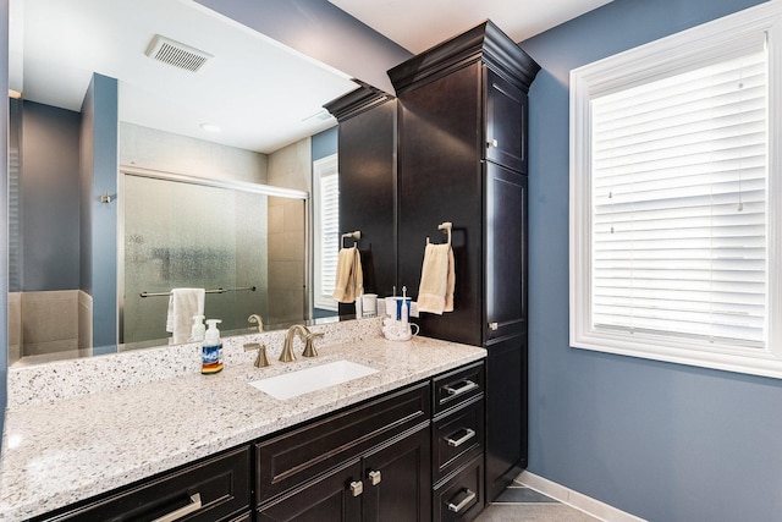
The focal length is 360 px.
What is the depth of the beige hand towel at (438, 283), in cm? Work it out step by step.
Edges: (438, 244), (435, 314)
Physical span ≈ 35.9 cm
Span in pixels = √((438 - 435)² + (314 - 244)²) = 70 px
Distance from the camera = focal length × physical span / span in pixels = 360 × 35.9 / 70 = 184.6 cm
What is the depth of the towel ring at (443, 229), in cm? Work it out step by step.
Edges: (426, 237), (452, 237)
Physical span ≈ 13.7 cm
Span in pixels = 452 - 426 = 26 px
Distance from the camera = focal length × physical span / span in pixels = 360 × 13.7 / 26 = 189.7 cm
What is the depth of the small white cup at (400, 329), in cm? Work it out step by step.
Edges: (381, 327), (417, 334)
Physical span ≈ 19.9 cm
Span in pixels = √((417 - 381)² + (334 - 327)²) = 37 px
Distance from the camera = focal length × physical span / span in pixels = 360 × 19.9 / 37 = 193.6 cm
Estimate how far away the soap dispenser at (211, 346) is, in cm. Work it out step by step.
Edges: (212, 318), (211, 373)
Physical span ≈ 20.8 cm
Span in pixels = √((212 - 211)² + (373 - 318)²) = 55 px
Distance from the camera = focal length × physical span / span in pixels = 360 × 20.8 / 55 = 136.1 cm
